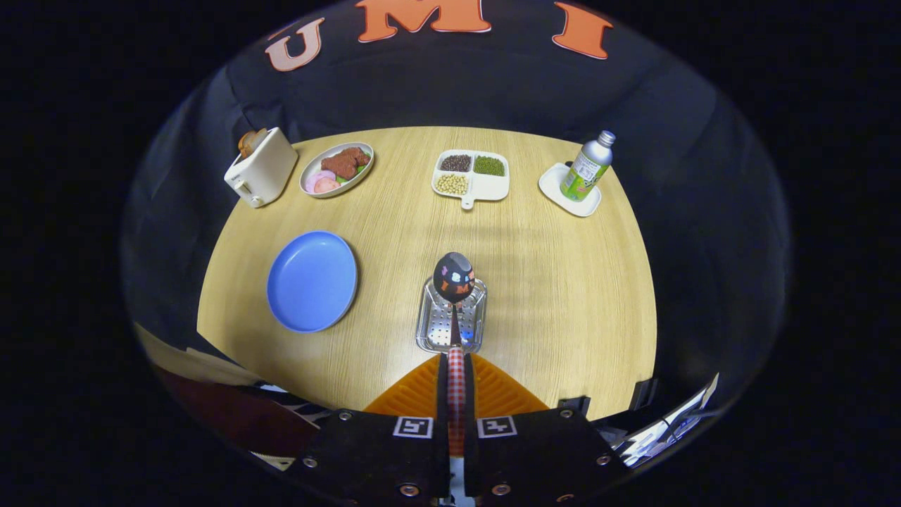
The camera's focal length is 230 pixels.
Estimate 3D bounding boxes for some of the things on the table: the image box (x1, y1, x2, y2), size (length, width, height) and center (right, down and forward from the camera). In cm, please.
- blue plate: [267, 231, 357, 333], [21.3, 20.5, 1.7], [-26.4, 5.4, 36.4] cm

